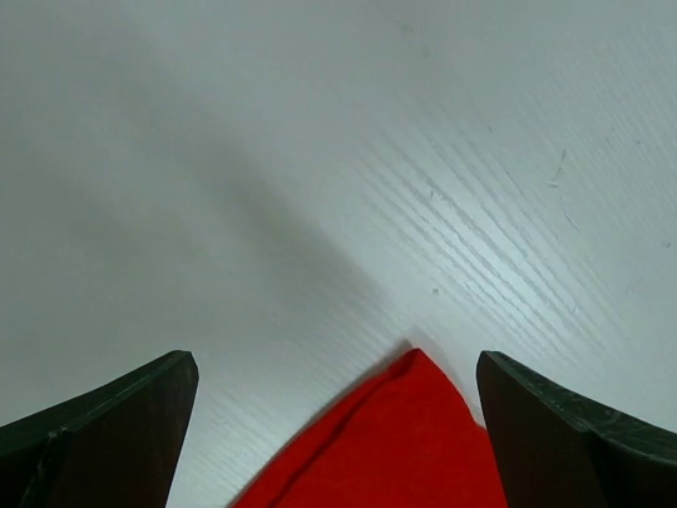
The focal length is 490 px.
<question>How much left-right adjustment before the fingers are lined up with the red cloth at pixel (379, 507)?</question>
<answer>Maybe 1.7 centimetres to the right.</answer>
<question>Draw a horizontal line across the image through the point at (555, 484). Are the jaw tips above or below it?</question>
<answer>The jaw tips appear above the point at (555, 484) in the image.</answer>
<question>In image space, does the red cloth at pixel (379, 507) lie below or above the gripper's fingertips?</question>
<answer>In the shot, the red cloth at pixel (379, 507) is below the gripper's fingertips.</answer>
